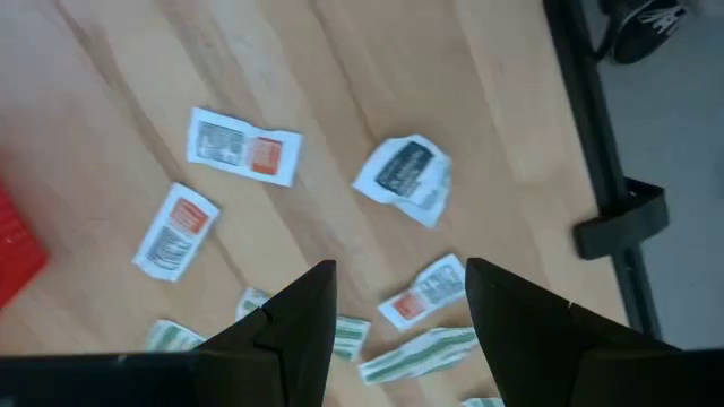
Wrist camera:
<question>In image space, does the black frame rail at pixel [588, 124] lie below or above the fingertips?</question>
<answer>above</answer>
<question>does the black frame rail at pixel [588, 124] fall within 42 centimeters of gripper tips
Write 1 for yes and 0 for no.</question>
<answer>1</answer>
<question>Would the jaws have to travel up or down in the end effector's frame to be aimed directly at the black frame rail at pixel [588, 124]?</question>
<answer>up</answer>
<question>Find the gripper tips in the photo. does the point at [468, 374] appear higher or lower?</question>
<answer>lower</answer>
